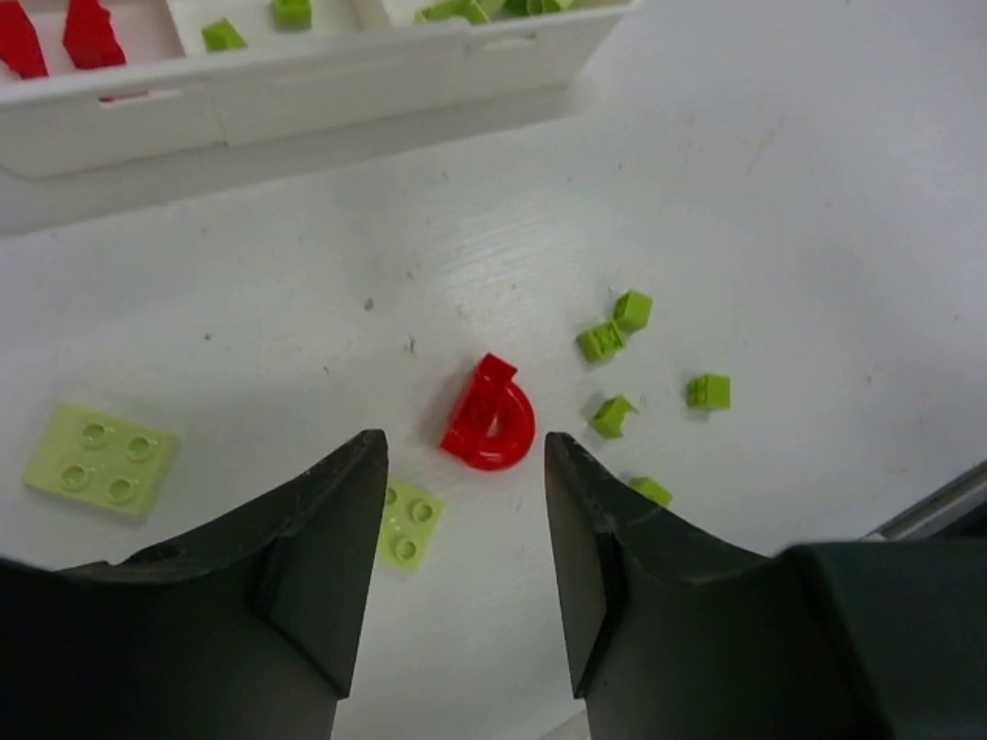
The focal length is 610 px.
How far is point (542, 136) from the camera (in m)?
0.32
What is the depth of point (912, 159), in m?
0.40
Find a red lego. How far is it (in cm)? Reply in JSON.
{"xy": [25, 54], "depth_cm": 24.2}
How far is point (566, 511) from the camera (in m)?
0.11
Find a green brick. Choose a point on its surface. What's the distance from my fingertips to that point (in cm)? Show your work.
Where the fingertips would meet: at (473, 444), depth ≈ 14.9 cm
Green brick: at (94, 458), depth ≈ 22.0 cm
Forward = object depth − fingertip depth = 22.0 − 14.9 = 7.1 cm
Right of the fingertips ≈ -14.2 cm
Down from the fingertips ≈ 1.3 cm
Straight-line distance = √(forward² + right² + down²) = √(7.1² + (-14.2)² + 1.3²) = 15.9 cm
